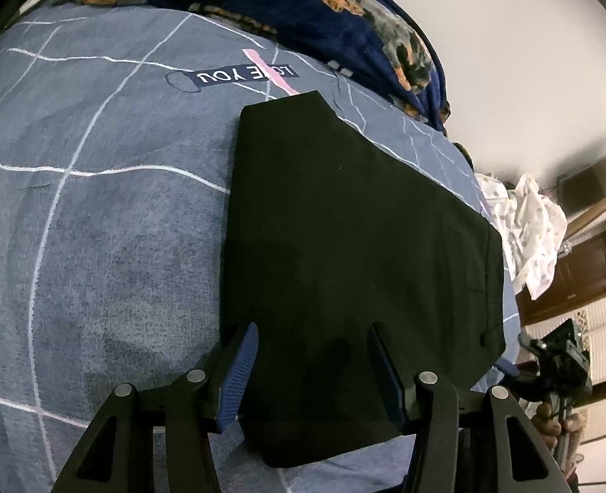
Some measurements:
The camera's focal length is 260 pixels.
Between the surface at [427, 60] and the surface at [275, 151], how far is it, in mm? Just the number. 420
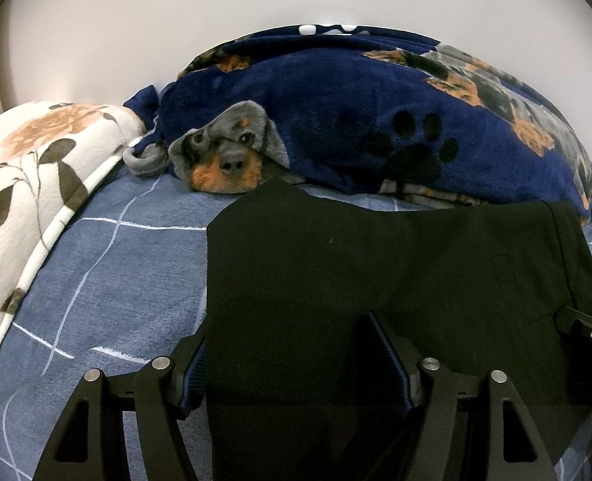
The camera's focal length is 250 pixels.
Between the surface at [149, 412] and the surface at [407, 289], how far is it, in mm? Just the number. 124
